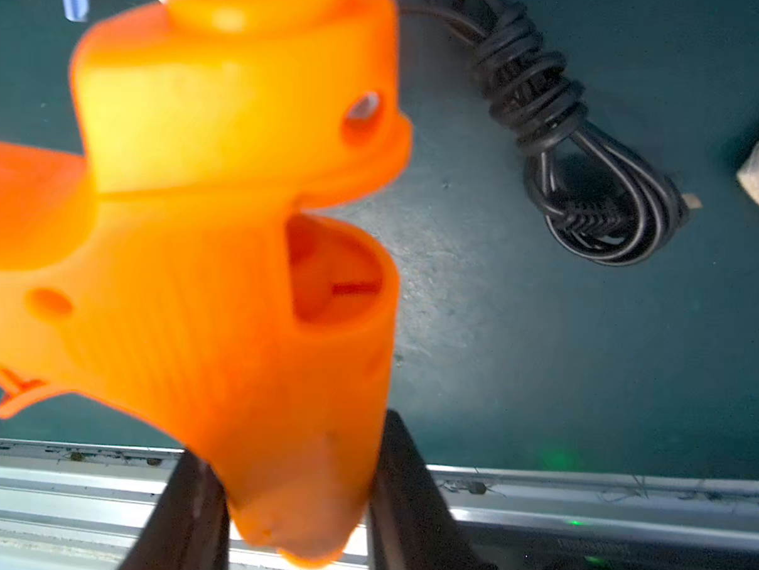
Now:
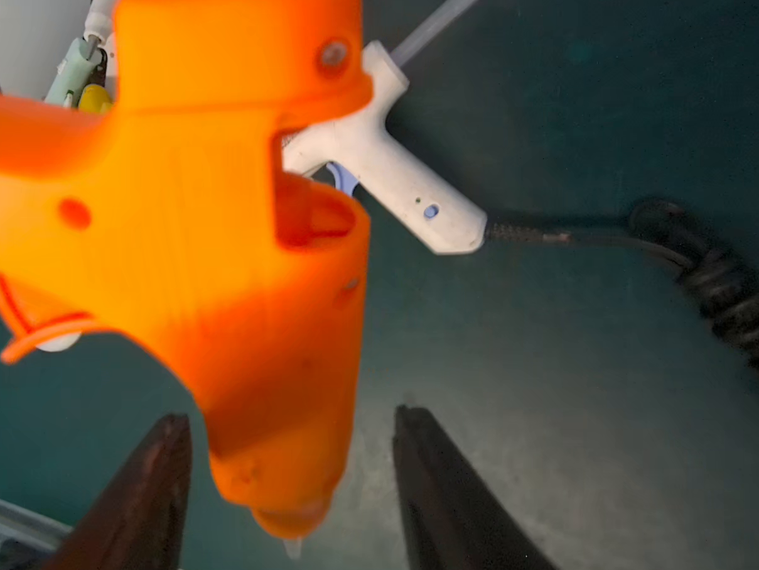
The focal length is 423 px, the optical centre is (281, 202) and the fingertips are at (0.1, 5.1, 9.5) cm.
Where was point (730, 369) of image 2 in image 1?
[497, 147]
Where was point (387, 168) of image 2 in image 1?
out of view
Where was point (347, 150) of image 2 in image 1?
out of view
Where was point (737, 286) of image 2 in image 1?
[524, 56]
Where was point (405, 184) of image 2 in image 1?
out of view
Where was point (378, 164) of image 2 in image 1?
out of view
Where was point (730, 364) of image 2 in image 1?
[498, 142]
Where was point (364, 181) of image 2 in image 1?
out of view
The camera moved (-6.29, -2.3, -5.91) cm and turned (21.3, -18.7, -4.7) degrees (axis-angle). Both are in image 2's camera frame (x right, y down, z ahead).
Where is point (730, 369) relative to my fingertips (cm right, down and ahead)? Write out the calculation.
Same point in image 1: (497, 147)
Lens distortion: small, but non-square pixels can throw off triangulation
Depth by eye ≈ 20.4 cm
Right of the camera ≈ 21.7 cm
Down from the camera ≈ 7.6 cm
From the fingertips = (right, down, depth) - fingertips = (21.7, 7.6, 20.4) - (0.1, 5.1, 9.5) = (21.6, 2.5, 10.9) cm
Is that point where the fingertips would close? no
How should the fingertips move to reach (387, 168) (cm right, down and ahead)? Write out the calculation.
Same point in image 1: out of view, so can't triangulate
Depth by eye ≈ 28.0 cm
Right of the camera ≈ 7.0 cm
Down from the camera ≈ -2.1 cm
From the fingertips = (right, down, depth) - fingertips = (7.0, -2.1, 28.0) - (0.1, 5.1, 9.5) = (6.9, -7.2, 18.5) cm
Is that point where the fingertips would close? no
